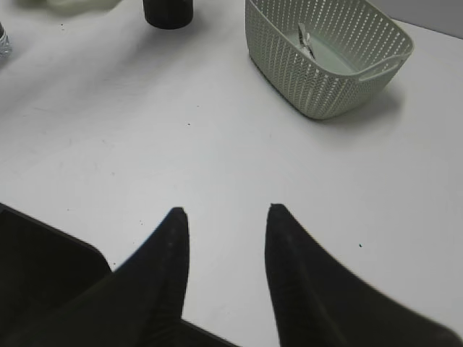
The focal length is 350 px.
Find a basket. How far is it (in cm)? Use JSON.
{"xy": [360, 48], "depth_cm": 50.7}
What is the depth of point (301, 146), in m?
0.44
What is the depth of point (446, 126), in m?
0.48
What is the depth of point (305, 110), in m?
0.45
